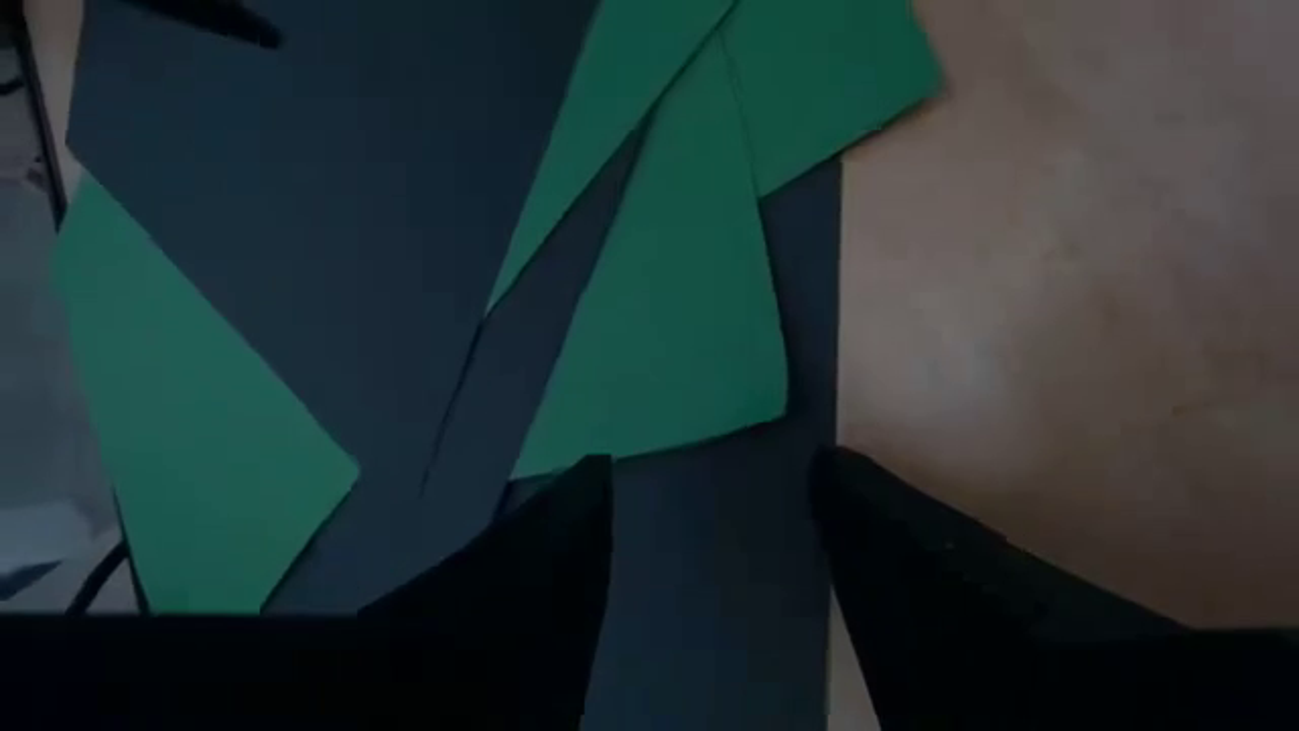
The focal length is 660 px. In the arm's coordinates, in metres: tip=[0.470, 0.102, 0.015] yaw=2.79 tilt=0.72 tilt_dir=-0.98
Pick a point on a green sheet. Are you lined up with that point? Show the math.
Green sheet: at (670, 368)
Going straight down, the gripper lands at: (746, 473)
Error right in the image ≈ -0.015 m
Error up in the image ≈ 0.020 m
Image right, in the arm's axes = (cos(yaw), sin(yaw)) = (cos(2.79), sin(2.79)) = (-0.939, 0.344)
Image up, in the arm's axes = (-sin(yaw), cos(yaw)) = (-0.344, -0.939)
Move = error right * image right + error up * image up = -0.015 * (-0.939, 0.344) + 0.020 * (-0.344, -0.939) = (0.007, -0.024) m
New position = tip + move = (0.470, 0.102) + (0.007, -0.024) = (0.477, 0.078) m
Length of the move = sqrt(0.007^2 + (-0.024)^2) = 0.025 m
Lined up (within 0.02 m)? 0.025 >= 0.02, so no
